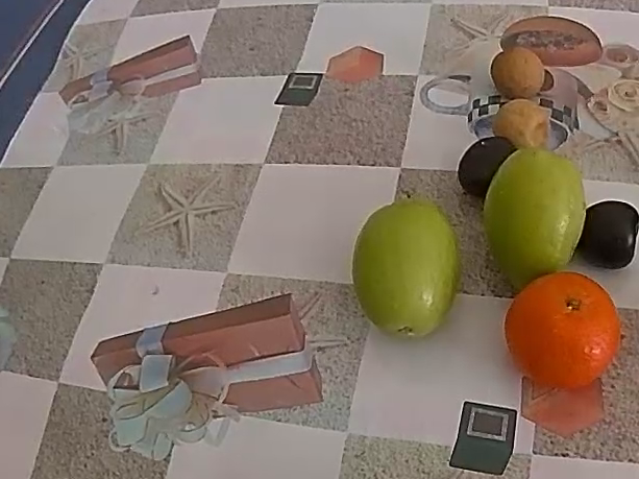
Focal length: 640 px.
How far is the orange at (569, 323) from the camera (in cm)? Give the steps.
Actual size ≈ 3.9 cm
Opposite edges: (522, 371), (604, 289)
Apparent size = √((604 - 522)² + (371 - 289)²) = 116 px
Depth = focal length × actual size / apparent size = 640 × 3.9 / 116 = 21.5 cm
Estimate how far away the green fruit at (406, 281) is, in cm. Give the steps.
Actual size ≈ 4.9 cm
Opposite edges: (406, 199), (406, 335)
Apparent size = 335 - 199 = 136 px
Depth = focal length × actual size / apparent size = 640 × 4.9 / 136 = 23.1 cm
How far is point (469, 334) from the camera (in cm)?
23.7
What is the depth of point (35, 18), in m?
0.431
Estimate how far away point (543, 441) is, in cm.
21.1
